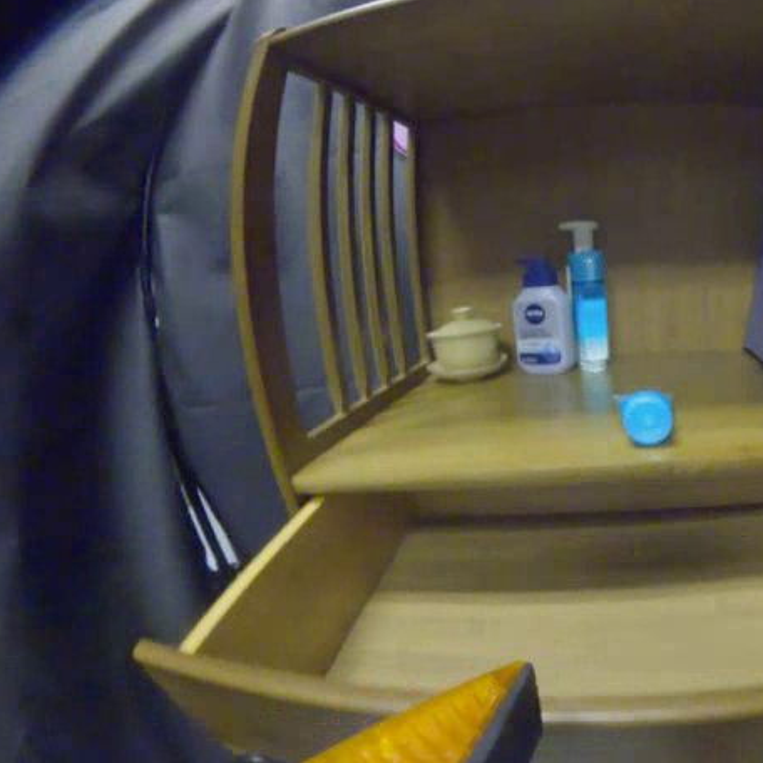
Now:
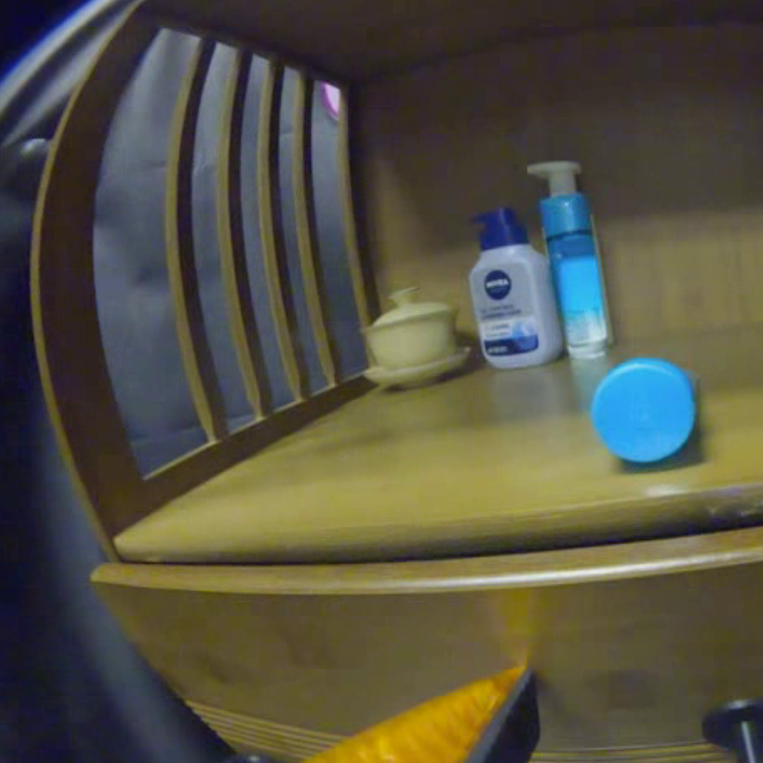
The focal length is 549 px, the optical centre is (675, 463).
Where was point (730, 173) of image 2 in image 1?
[708, 235]
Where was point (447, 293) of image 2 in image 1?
[493, 312]
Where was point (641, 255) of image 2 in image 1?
[636, 294]
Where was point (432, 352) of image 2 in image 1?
[483, 358]
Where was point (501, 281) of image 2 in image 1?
[537, 312]
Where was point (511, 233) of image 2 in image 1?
[547, 276]
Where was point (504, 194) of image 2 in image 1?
[538, 238]
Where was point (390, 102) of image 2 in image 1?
[448, 144]
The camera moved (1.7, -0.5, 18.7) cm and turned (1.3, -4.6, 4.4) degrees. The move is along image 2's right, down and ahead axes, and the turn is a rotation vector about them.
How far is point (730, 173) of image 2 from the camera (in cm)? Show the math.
Same point in image 1: (708, 235)
Lens distortion: too large to triangulate
Depth by eye ≈ 43.6 cm
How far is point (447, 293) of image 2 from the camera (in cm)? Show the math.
Same point in image 1: (493, 312)
Lens distortion: too large to triangulate
Depth by eye ≈ 46.7 cm
